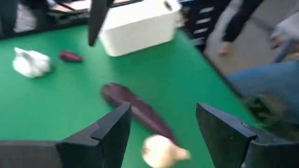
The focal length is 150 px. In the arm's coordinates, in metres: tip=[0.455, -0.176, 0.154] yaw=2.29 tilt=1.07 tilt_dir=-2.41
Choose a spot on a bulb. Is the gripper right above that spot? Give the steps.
Bulb: at (163, 150)
Where the gripper would land: (160, 156)
Error right in the image: about 0.004 m
Error up in the image: about 0.008 m
Image right, in the arm's axes = (cos(yaw), sin(yaw)) = (cos(2.29), sin(2.29)) = (-0.659, 0.752)
Image up, in the arm's axes = (-sin(yaw), cos(yaw)) = (-0.752, -0.659)
Move = error right * image right + error up * image up = 0.004 * (-0.659, 0.752) + 0.008 * (-0.752, -0.659) = (-0.009, -0.002) m
Target = tip + move = (0.455, -0.176) + (-0.009, -0.002) = (0.446, -0.178) m
Length of the move = sqrt((-0.009)^2 + (-0.002)^2) = 0.009 m
Lined up (within 0.02 m)? 0.009 < 0.02, so yes
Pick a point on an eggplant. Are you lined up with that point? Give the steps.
Eggplant: at (140, 111)
Where the gripper would land: (160, 156)
Error right in the image: about -0.028 m
Error up in the image: about 0.071 m
Image right, in the arm's axes = (cos(yaw), sin(yaw)) = (cos(2.29), sin(2.29)) = (-0.659, 0.752)
Image up, in the arm's axes = (-sin(yaw), cos(yaw)) = (-0.752, -0.659)
Move = error right * image right + error up * image up = -0.028 * (-0.659, 0.752) + 0.071 * (-0.752, -0.659) = (-0.035, -0.068) m
Target = tip + move = (0.455, -0.176) + (-0.035, -0.068) = (0.420, -0.244) m
Length of the move = sqrt((-0.035)^2 + (-0.068)^2) = 0.076 m
Lined up (within 0.02 m)? 0.076 >= 0.02, so no
